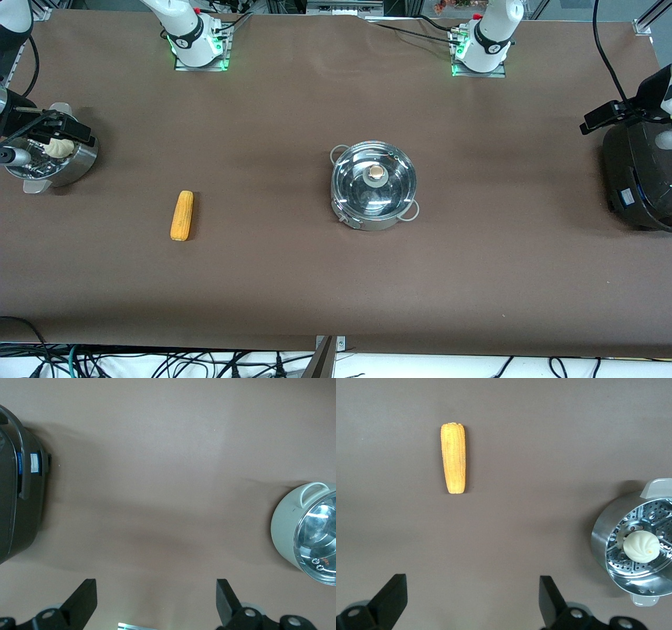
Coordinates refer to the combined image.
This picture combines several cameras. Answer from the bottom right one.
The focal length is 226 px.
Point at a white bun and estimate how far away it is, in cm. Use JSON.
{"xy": [642, 546], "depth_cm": 53.1}
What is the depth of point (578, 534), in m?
0.567
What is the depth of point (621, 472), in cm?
53.1
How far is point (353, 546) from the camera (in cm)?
57.6
